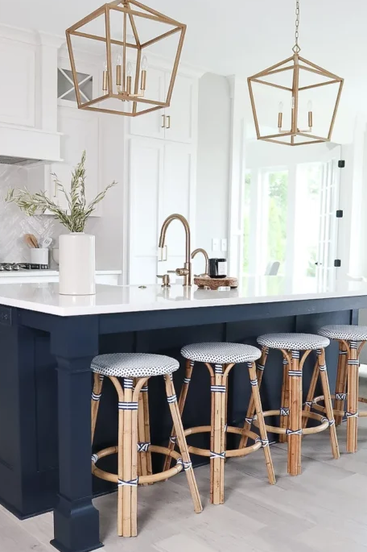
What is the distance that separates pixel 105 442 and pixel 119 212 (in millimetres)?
2973

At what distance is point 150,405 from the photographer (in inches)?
113

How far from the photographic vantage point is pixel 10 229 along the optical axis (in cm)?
535

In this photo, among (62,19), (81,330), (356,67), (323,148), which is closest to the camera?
(81,330)

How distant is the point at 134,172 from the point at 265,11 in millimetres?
1659

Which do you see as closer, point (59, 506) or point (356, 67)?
point (59, 506)

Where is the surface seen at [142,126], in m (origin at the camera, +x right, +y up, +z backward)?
(-0.35, 1.24, -5.41)

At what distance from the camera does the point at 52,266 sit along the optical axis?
5541mm

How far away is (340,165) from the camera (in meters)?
7.51

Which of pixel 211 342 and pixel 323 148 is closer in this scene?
pixel 211 342

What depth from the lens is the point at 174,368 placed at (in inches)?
96.2

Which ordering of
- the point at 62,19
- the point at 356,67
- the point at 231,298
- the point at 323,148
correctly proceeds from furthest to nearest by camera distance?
the point at 323,148, the point at 356,67, the point at 62,19, the point at 231,298

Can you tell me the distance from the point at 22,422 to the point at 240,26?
3.46 meters

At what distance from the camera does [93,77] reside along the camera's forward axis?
17.8 feet

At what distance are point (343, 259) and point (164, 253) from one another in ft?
16.1

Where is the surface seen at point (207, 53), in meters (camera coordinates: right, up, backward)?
(0.20, 1.84, -5.38)

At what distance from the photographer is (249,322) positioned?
3296 mm

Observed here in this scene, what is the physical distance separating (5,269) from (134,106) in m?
2.44

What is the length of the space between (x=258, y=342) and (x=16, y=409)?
1.24 m

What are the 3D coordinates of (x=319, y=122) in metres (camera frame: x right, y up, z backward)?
(1.52, 1.70, -7.15)

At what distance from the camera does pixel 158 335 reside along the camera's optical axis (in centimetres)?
289

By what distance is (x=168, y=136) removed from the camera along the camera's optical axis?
5.61m

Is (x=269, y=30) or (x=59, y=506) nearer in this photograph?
(x=59, y=506)
